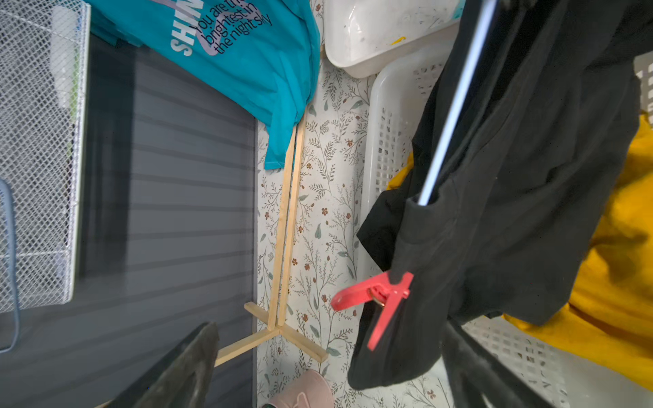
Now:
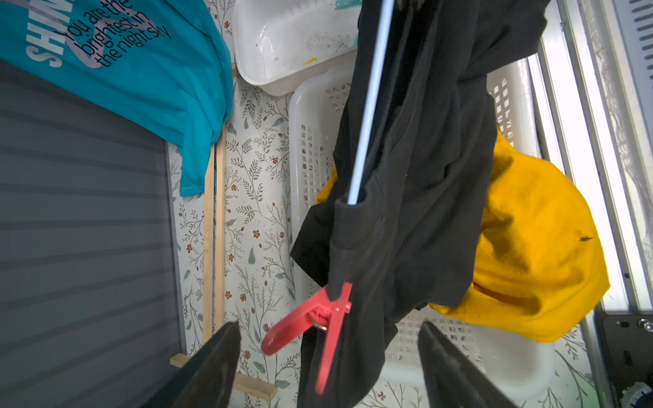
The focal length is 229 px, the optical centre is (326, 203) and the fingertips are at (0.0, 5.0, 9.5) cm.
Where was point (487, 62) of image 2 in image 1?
[638, 43]
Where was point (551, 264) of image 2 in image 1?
out of view
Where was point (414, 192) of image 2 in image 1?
[504, 196]
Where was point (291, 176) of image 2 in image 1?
[366, 160]
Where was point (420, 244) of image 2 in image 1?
[503, 249]
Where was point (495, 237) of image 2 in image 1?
[613, 256]
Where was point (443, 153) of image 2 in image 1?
[548, 155]
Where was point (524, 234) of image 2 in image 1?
out of view
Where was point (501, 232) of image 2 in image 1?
[624, 251]
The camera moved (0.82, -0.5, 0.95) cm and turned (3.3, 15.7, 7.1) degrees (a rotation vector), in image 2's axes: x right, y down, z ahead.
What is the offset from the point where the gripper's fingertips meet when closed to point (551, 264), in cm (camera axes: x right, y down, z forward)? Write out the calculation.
Same point in image 1: out of view, so can't triangulate
Estimated depth: about 19.7 cm
Right of the camera: about 19.4 cm
Down from the camera: about 4.9 cm
From the fingertips = (right, down, depth) - fingertips = (19.4, 4.9, 19.7) - (0.0, 5.0, 9.5) = (19.4, -0.1, 10.2) cm
Would the fingertips close on that exact spot? no
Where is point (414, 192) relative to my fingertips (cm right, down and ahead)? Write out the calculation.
Same point in image 1: (504, 196)
Lens distortion: small
Corrected for the turn = (504, 196) rotated by (-3.3, -15.7, -7.1) degrees = (418, 194)
Parallax in x = 418 - 414 = 4 px, too small to triangulate
Estimated depth: about 23.4 cm
Right of the camera = (x - centre x) * depth / focal length = (414 - 326) * 23.4 / 229 = 9.0 cm
Down from the camera = (y - centre y) * depth / focal length = (192 - 203) * 23.4 / 229 = -1.1 cm
From the fingertips = (right, down, depth) - fingertips = (9.0, -1.1, 23.4) - (0.0, 5.0, 9.5) = (9.0, -6.1, 13.9) cm
Would the fingertips close on that exact spot? no
